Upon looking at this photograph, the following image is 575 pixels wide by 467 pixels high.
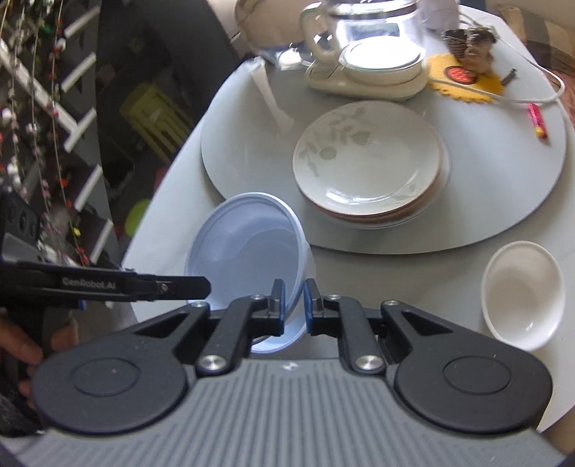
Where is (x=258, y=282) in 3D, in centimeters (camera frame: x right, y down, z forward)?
(-2.4, 4.5, 19.2)

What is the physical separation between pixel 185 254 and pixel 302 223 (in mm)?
209

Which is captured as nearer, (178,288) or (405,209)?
(178,288)

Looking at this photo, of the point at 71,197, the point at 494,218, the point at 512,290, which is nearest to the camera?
the point at 512,290

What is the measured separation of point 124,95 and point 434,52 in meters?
2.134

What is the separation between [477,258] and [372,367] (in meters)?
0.289

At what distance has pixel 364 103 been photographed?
33.9cm

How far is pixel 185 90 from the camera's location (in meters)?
1.745

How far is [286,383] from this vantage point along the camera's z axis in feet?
0.167

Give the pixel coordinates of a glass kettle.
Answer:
(374, 40)

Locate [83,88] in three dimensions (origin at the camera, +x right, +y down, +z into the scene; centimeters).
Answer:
(-121.4, -77.9, 105.3)

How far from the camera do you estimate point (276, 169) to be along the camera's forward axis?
409mm

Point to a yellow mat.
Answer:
[480, 83]

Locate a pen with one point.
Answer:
(537, 120)

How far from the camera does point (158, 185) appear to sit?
5.336ft

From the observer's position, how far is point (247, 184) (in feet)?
1.361

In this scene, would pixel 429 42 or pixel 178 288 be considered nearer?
pixel 178 288

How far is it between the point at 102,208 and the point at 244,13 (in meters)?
1.476

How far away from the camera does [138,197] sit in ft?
5.472

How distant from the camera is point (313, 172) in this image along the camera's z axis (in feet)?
1.102
